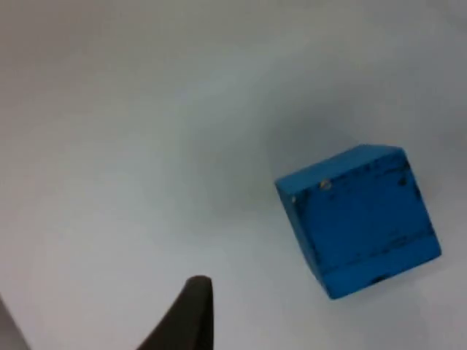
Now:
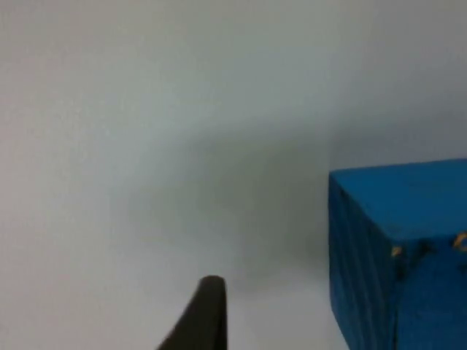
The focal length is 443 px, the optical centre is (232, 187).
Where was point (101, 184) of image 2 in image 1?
[153, 228]
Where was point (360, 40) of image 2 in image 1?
[265, 105]
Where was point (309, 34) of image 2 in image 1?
[237, 112]
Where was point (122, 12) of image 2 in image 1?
[139, 134]
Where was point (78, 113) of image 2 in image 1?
[131, 192]
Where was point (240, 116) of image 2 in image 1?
[216, 165]
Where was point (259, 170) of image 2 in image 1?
[238, 192]
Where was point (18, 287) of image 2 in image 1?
[124, 306]
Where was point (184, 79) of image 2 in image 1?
[180, 156]
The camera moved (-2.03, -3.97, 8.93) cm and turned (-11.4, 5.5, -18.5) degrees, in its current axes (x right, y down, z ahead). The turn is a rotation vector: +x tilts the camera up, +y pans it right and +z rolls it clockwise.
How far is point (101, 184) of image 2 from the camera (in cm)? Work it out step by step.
Same point in image 1: (153, 228)
Lens distortion: small
With the camera's turn undone = (153, 228) rotated by (11.4, -5.5, 18.5) degrees = (113, 106)
Disparity in y = 106 - 184 = -78 px
Pixels from centre = 106 - 187 = -81 px
Depth = (focal length · move down - pixels from centre · move ahead) / disparity = (443 · (-3.97) - (-81) · 8.93) / (-78) = (-1758.71 - (-723.33)) / (-78) = -1035.38 / (-78) = 13.3 cm
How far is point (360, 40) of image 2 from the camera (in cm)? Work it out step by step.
Same point in image 1: (265, 105)
Lens distortion: small
With the camera's turn undone = (265, 105) rotated by (11.4, -5.5, 18.5) degrees = (264, 20)
Disparity in x = 264 - 360 = -96 px
Pixels from centre = 264 - 232 = 32 px
Depth = (focal length · move right - pixels from centre · move ahead) / disparity = (443 · (-2.03) - 32 · 8.93) / (-96) = (-899.29 - 285.76) / (-96) = -1185.05 / (-96) = 12.3 cm
